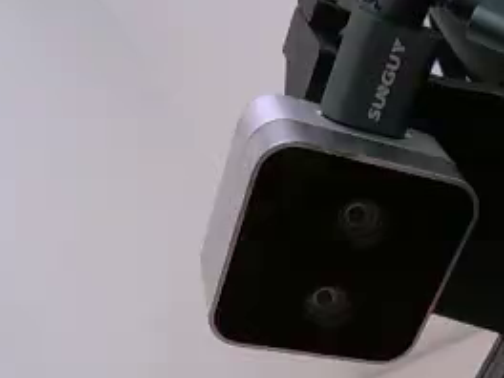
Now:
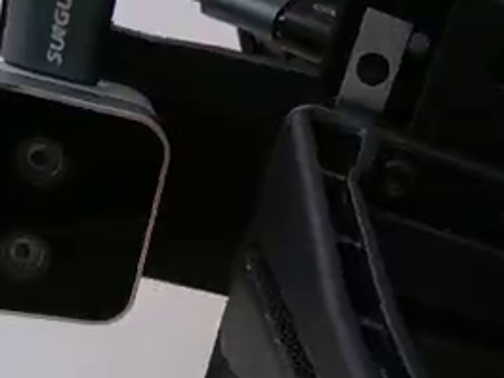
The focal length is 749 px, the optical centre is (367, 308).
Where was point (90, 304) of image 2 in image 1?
moved
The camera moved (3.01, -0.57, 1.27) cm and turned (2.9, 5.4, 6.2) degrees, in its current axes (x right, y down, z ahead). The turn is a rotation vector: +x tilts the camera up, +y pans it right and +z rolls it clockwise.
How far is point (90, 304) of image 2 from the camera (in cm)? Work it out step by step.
Same point in image 1: it moved, so can't triangulate
Depth ≈ 14.6 cm
